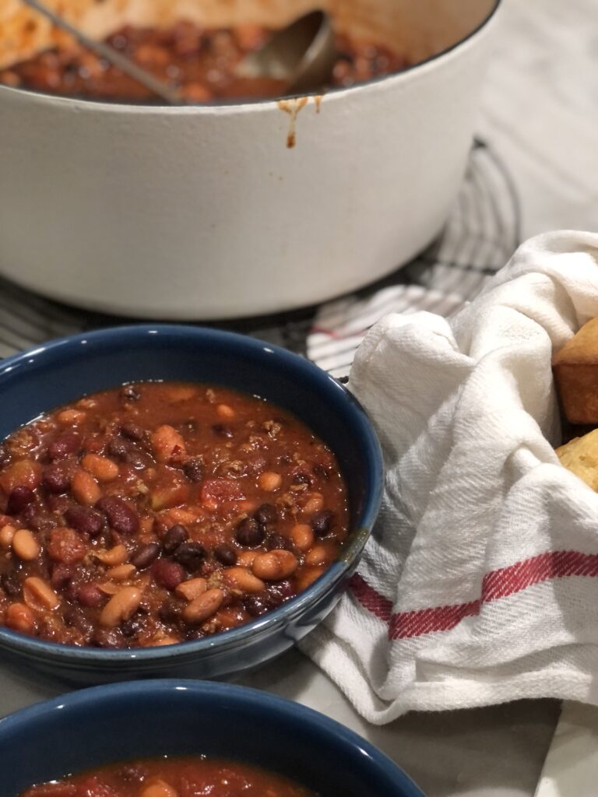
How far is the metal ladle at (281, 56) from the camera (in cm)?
67.4
